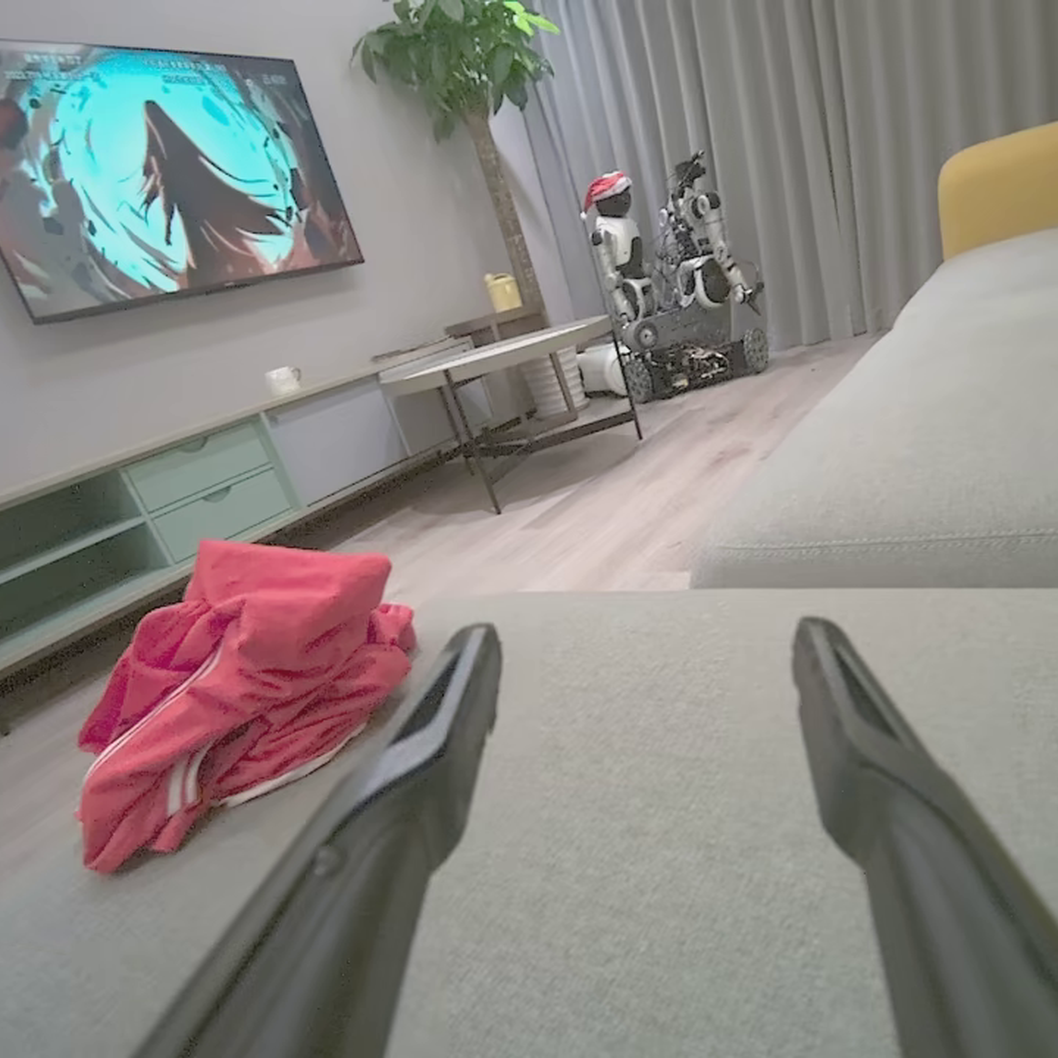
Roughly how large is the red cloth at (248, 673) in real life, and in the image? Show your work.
Real size ≈ 21.1 cm
Endpoints: (87, 865), (349, 555)
Size in pixels = √((349 - 87)² + (865 - 555)²) = 406 px
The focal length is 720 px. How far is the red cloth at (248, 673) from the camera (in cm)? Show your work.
Distance from the camera = focal length · real size / size in pixels = 720 · 21.1 / 406 = 37.4 cm
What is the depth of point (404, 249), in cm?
307.2
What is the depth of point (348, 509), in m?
2.866
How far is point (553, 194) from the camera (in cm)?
389.1
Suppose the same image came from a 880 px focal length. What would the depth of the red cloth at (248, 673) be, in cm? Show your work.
Distance from the camera = focal length · real size / size in pixels = 880 · 21.1 / 406 = 45.7 cm
